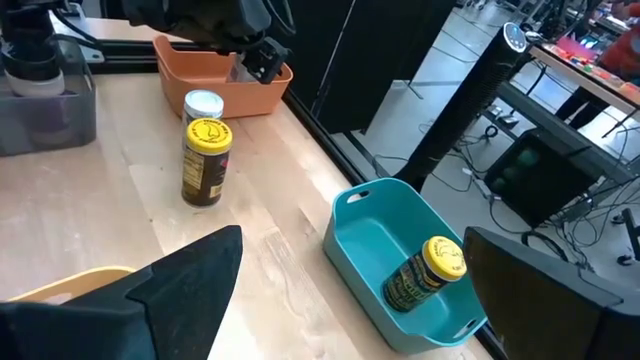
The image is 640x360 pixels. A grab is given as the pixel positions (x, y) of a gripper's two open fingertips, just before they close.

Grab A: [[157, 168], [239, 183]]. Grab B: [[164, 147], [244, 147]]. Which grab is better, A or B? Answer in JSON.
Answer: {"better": "B", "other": "misses"}

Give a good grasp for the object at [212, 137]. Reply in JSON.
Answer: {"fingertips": [[175, 146], [237, 155]]}

